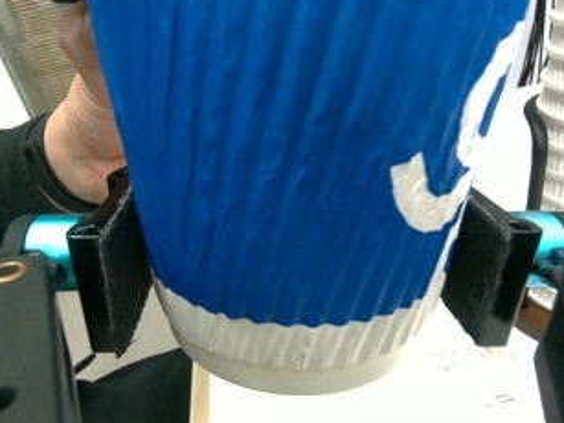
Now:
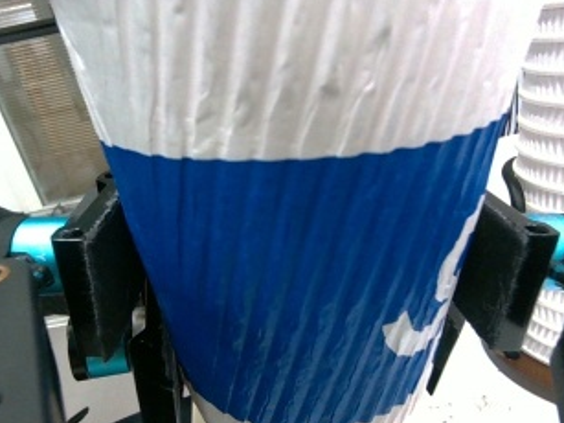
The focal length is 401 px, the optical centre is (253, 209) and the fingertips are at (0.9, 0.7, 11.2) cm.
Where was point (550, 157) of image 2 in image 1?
out of view
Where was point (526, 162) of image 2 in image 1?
[551, 96]
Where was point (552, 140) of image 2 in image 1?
out of view
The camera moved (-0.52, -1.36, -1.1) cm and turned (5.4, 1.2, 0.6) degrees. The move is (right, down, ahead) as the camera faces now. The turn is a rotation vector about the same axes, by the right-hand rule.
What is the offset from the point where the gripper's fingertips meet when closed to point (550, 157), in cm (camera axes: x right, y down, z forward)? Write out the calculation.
Same point in image 1: out of view, so can't triangulate
Depth ≈ 20.1 cm
Right of the camera = (x − centre x) × depth / focal length = (550 − 253) × 20.1 / 401 = 14.9 cm
Down from the camera = (y − centre y) × depth / focal length = (157 − 209) × 20.1 / 401 = -2.6 cm
Offset = (right, down, depth) − fingertips = (14.9, -2.6, 20.1) − (0.9, 0.7, 11.2) = (14.0, -3.3, 8.9) cm
If I closed now, would that point be between the fingertips? no
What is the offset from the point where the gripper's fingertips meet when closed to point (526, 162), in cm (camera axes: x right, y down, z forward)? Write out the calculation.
Same point in image 1: (551, 96)
Lens distortion: small
Corrected for the turn = (551, 96) rotated by (-5.4, -1.2, -0.6) degrees = (531, 134)
Shift in y = 134 − 162 = -28 px
Pixels from centre = 134 − 209 = -75 px
Depth = (focal length × move down − pixels from centre × move ahead) / shift = (401 × (-1.36) − (-75) × (-1.1)) / (-28) = (-545.36 − 82.5) / (-28) = -627.86 / (-28) = 22.4 cm
Right of the camera ≈ 15.4 cm
Down from the camera ≈ -2.6 cm
Offset = (right, down, depth) − fingertips = (15.4, -2.6, 22.4) − (0.9, 0.7, 11.2) = (14.5, -3.3, 11.2) cm
If I closed now, would that point be between the fingertips? no
